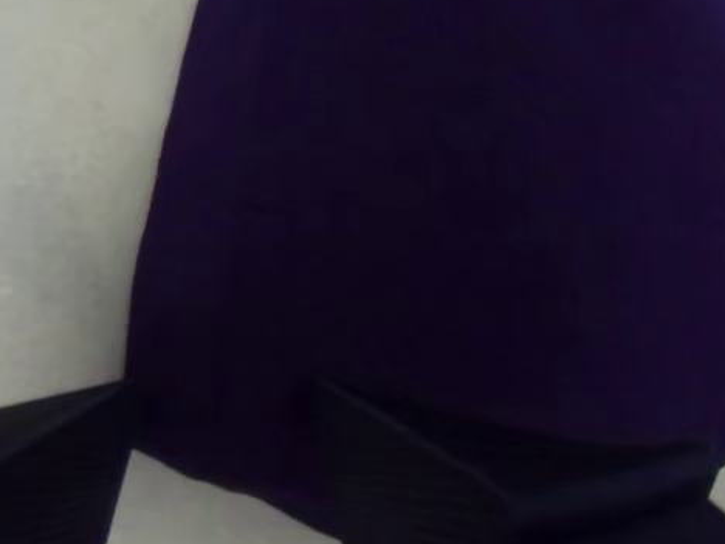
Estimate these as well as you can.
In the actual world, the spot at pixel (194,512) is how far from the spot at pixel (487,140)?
My estimate is 12.2 cm.

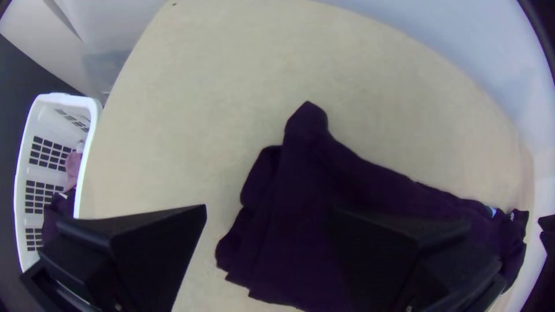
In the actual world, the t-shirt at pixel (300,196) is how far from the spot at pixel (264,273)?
My estimate is 6.6 cm.

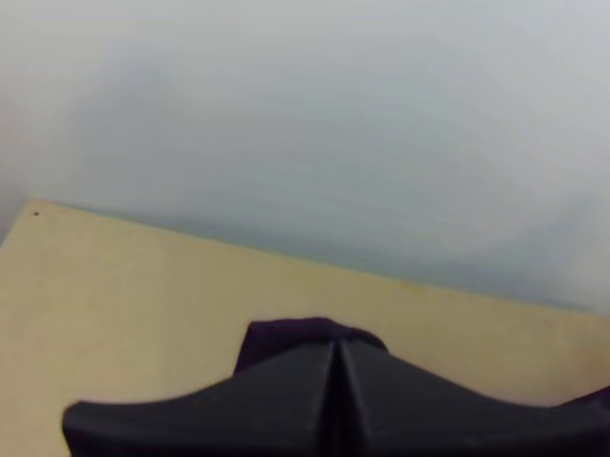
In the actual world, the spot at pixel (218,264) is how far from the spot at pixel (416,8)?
My estimate is 39.5 cm.

